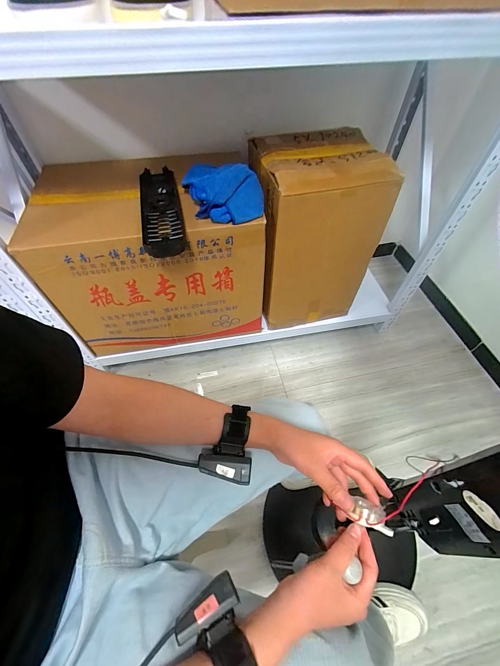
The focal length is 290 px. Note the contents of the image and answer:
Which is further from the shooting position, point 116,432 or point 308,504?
point 308,504

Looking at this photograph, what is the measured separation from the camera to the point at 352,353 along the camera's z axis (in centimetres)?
119.0

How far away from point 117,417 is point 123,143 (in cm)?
90.8

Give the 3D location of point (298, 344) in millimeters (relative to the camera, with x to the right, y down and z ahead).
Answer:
(204, 49, 1202)

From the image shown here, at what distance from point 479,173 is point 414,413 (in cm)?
76.4

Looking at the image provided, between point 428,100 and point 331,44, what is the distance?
0.694m

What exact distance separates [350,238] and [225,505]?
2.246 ft

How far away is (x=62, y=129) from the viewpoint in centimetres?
86.4

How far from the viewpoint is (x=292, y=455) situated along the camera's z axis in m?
0.360

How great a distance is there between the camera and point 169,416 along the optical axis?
0.360m

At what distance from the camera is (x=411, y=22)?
0.446 m

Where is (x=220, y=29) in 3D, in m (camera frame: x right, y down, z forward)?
(-0.042, -0.435, 0.412)

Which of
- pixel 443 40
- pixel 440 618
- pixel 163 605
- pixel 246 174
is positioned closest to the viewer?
pixel 163 605

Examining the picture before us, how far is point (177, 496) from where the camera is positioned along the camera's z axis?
1.306 feet

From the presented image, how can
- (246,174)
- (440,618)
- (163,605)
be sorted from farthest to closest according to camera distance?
(440,618) → (246,174) → (163,605)

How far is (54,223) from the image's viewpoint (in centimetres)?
71.3

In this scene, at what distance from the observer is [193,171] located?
724mm

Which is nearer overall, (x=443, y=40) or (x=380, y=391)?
(x=443, y=40)

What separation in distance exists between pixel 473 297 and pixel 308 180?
94.7 cm

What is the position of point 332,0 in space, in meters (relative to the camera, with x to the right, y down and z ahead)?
(0.143, -0.577, 0.499)

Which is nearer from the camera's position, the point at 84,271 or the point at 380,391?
the point at 84,271

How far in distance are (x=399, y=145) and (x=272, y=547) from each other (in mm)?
1355

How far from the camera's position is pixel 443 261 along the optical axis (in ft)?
3.968
